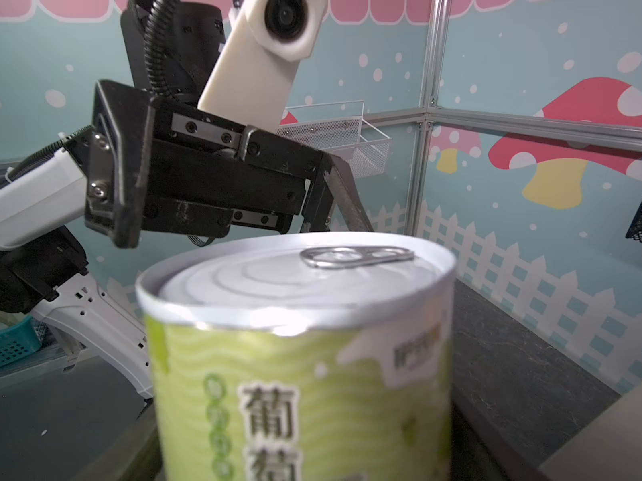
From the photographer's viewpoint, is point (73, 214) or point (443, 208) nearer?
point (73, 214)

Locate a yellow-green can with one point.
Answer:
(301, 353)

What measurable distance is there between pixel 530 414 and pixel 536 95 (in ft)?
1.933

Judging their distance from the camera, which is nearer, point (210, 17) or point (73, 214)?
point (210, 17)

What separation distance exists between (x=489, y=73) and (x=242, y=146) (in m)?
0.729

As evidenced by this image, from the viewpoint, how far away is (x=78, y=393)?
56.2cm

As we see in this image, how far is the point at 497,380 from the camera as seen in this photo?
22.12 inches

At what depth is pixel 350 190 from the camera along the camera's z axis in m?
0.159

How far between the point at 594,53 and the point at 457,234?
466mm

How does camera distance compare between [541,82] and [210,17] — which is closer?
[210,17]

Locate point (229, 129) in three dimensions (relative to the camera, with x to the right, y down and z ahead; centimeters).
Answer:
(-5.4, -6.2, 15.6)

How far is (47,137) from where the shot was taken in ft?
1.592

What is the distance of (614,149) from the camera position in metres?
0.487

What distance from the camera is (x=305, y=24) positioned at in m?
0.135

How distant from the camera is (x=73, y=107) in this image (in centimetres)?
48.3

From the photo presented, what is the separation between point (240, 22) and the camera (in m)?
0.129

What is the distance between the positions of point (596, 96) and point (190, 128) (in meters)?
0.689

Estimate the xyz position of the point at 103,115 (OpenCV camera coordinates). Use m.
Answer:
(-0.089, -0.048, 0.106)
